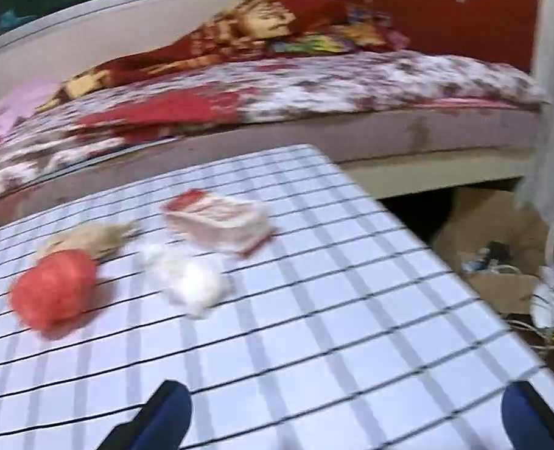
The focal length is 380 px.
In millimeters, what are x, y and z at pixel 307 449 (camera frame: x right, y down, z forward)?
(13, 119, 174)

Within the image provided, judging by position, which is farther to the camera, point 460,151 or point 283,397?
point 460,151

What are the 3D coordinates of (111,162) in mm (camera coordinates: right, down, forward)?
(-280, -109, 580)

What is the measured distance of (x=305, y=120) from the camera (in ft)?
2.121

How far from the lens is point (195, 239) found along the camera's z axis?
36.5 cm

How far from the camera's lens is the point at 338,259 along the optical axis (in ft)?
1.043

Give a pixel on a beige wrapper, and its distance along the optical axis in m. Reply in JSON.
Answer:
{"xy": [86, 240], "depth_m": 0.345}

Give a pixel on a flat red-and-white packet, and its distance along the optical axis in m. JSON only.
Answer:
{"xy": [217, 221], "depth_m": 0.336}

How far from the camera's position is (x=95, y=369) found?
0.796 ft

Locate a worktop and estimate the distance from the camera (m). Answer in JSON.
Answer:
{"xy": [330, 348], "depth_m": 0.235}

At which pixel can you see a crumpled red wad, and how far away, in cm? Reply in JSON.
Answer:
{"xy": [53, 291], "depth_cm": 26.3}

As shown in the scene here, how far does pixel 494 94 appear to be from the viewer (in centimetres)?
74.4

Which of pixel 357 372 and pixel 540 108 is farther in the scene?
pixel 540 108

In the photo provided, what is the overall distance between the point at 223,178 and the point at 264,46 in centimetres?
105.6

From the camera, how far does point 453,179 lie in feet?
2.710

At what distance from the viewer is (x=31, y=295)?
0.858 feet

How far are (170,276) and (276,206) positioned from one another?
0.171 meters

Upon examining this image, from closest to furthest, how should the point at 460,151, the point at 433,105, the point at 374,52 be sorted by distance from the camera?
the point at 433,105 < the point at 460,151 < the point at 374,52

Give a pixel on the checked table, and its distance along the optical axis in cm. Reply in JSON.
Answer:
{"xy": [293, 348], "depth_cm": 24.0}

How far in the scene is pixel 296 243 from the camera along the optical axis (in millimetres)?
347

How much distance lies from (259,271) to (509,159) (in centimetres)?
84.7

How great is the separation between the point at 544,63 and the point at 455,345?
3.092ft
